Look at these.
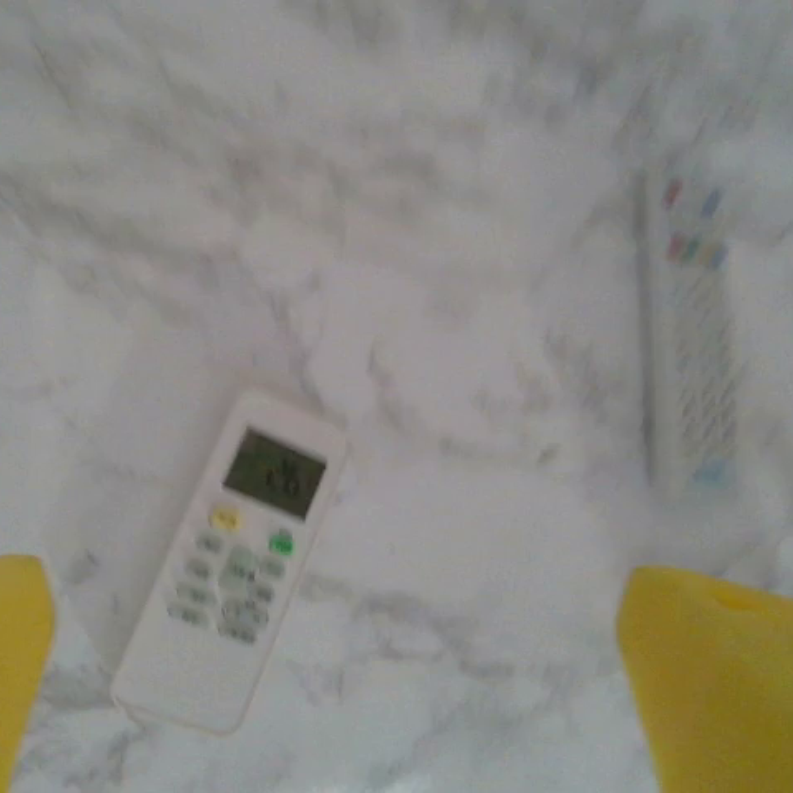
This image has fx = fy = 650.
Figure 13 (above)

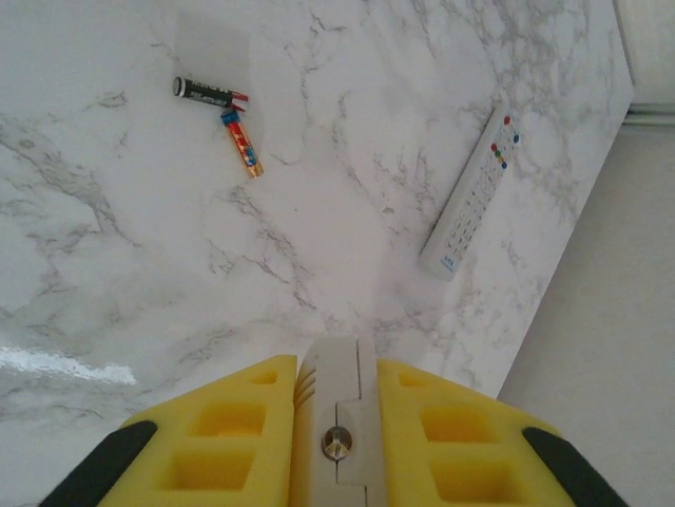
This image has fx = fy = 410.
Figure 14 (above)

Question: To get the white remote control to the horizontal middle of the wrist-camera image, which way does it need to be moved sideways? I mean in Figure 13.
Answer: right

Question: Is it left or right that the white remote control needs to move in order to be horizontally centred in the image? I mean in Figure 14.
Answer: left

